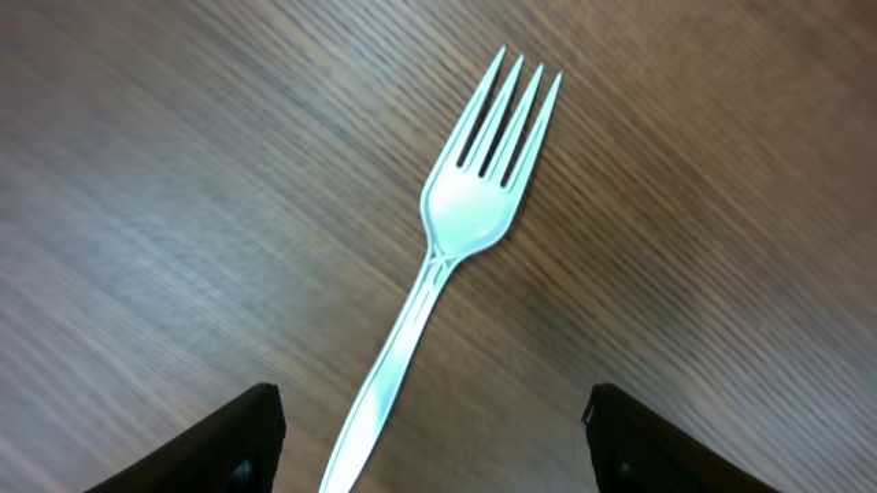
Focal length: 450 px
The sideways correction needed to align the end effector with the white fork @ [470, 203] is 1.0 cm to the right.
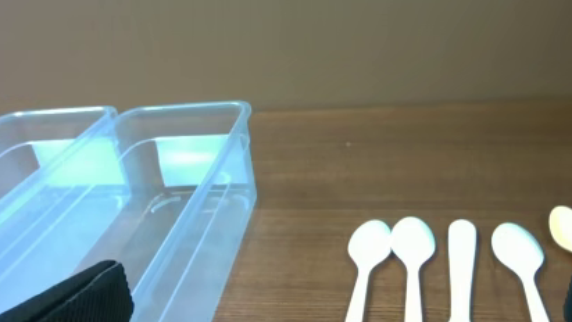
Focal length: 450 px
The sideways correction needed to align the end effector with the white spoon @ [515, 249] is 13.1 cm to the right.
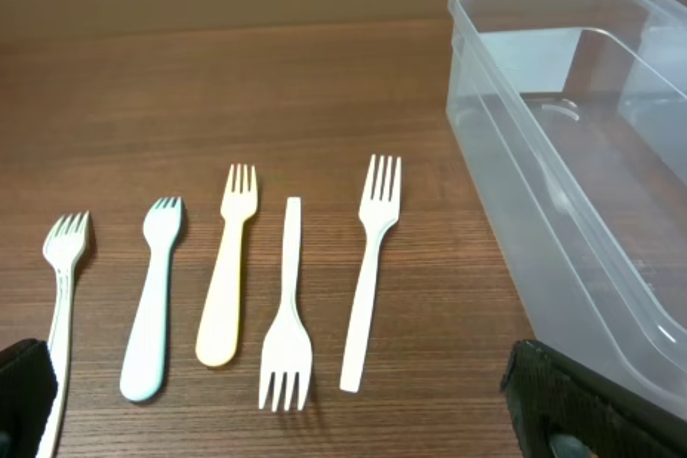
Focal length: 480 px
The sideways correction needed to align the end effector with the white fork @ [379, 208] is 6.8 cm to the right.
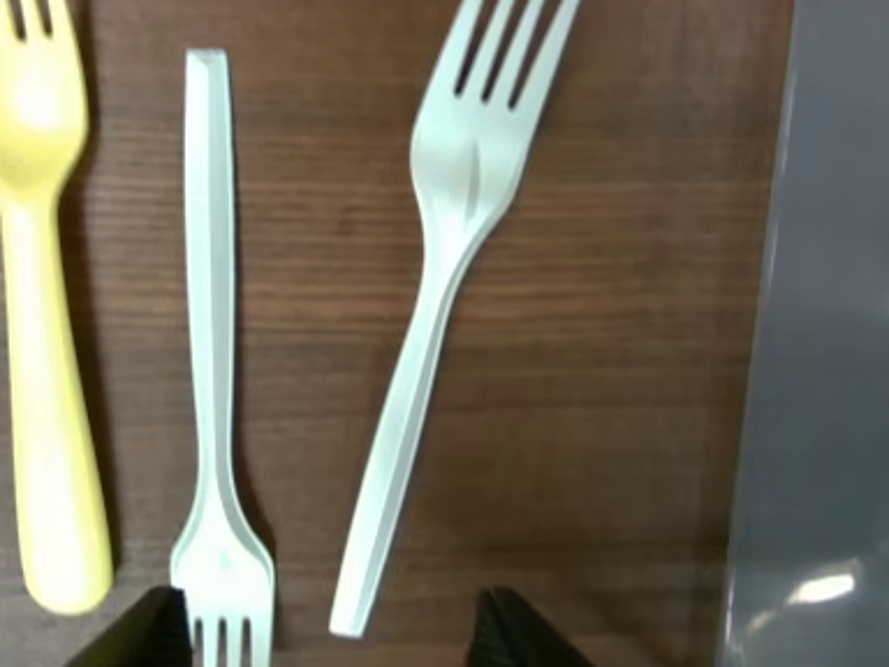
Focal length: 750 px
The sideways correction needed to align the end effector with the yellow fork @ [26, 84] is 6.8 cm to the left.
